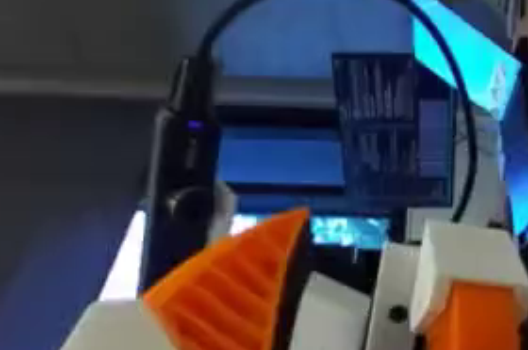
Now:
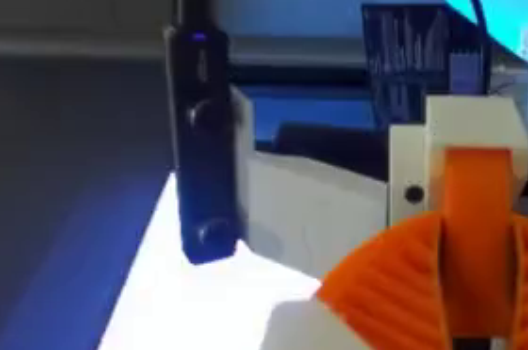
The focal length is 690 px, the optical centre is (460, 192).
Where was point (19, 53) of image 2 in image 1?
out of view
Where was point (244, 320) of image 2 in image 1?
out of view
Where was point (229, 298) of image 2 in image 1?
hidden
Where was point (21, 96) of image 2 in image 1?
out of view
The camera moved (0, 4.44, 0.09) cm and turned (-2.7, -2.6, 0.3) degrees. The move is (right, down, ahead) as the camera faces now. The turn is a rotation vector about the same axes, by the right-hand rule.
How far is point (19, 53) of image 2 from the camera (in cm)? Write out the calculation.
Match in image 1: out of view, so can't triangulate
Depth ≈ 331.1 cm
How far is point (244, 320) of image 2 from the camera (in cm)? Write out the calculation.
Match in image 1: out of view, so can't triangulate
Depth ≈ 250.5 cm
